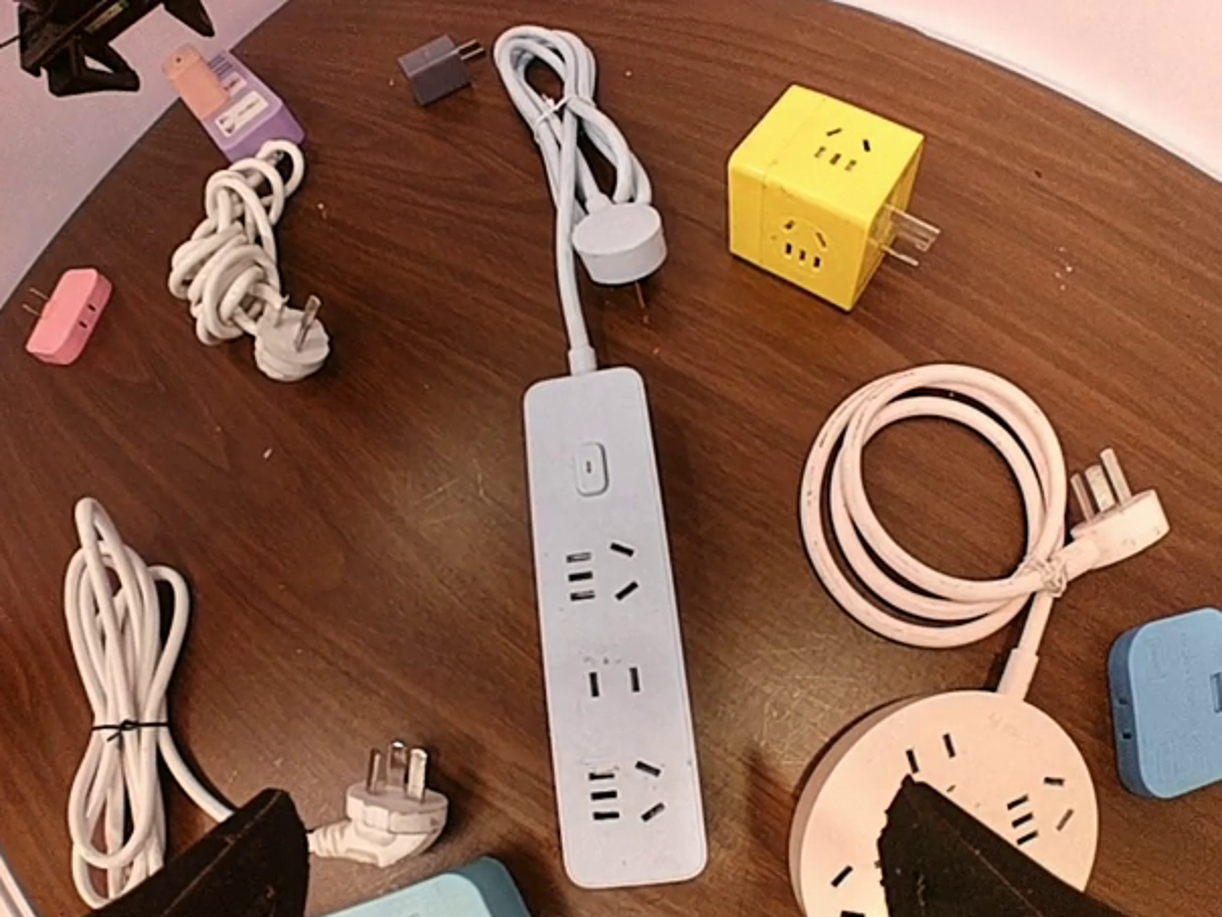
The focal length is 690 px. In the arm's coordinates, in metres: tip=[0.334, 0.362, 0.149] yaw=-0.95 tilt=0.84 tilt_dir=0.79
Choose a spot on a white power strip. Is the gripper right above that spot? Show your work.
White power strip: at (630, 812)
Where the gripper would land: (662, 797)
Error right in the image ≈ -0.010 m
Error up in the image ≈ -0.005 m
Image right, in the arm's axes = (cos(yaw), sin(yaw)) = (cos(-0.95), sin(-0.95)) = (0.582, -0.813)
Image up, in the arm's axes = (-sin(yaw), cos(yaw)) = (0.813, 0.582)
Move = error right × image right + error up × image up = -0.010 × (0.582, -0.813) + (-0.005) × (0.813, 0.582) = (-0.010, 0.005) m
Target = tip + move = (0.334, 0.362) + (-0.010, 0.005) = (0.324, 0.367) m
Distance to move = √((-0.010)² + 0.005²) = 0.011 m
Lined up (within 0.02 m)? 0.011 < 0.02, so yes
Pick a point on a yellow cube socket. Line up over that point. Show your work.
Yellow cube socket: at (824, 173)
Where the gripper would land: (662, 797)
Error right in the image ≈ 0.074 m
Error up in the image ≈ 0.199 m
Image right, in the arm's axes = (cos(yaw), sin(yaw)) = (cos(-0.95), sin(-0.95)) = (0.582, -0.813)
Image up, in the arm's axes = (-sin(yaw), cos(yaw)) = (0.813, 0.582)
Move = error right × image right + error up × image up = 0.074 × (0.582, -0.813) + 0.199 × (0.813, 0.582) = (0.205, 0.056) m
Target = tip + move = (0.334, 0.362) + (0.205, 0.056) = (0.539, 0.418) m
Distance to move = √(0.205² + 0.056²) = 0.213 m
Lined up before moving (within 0.02 m)? 0.213 ≥ 0.02, so no
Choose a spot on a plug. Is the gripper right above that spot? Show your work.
Plug: at (397, 816)
Where the gripper would land: (662, 797)
Error right in the image ≈ -0.084 m
Error up in the image ≈ -0.009 m
Image right, in the arm's axes = (cos(yaw), sin(yaw)) = (cos(-0.95), sin(-0.95)) = (0.582, -0.813)
Image up, in the arm's axes = (-sin(yaw), cos(yaw)) = (0.813, 0.582)
Move = error right × image right + error up × image up = -0.084 × (0.582, -0.813) + (-0.009) × (0.813, 0.582) = (-0.056, 0.063) m
Target = tip + move = (0.334, 0.362) + (-0.056, 0.063) = (0.278, 0.425) m
Distance to move = √((-0.056)² + 0.063²) = 0.084 m
Lined up (within 0.02 m)? 0.084 ≥ 0.02, so no
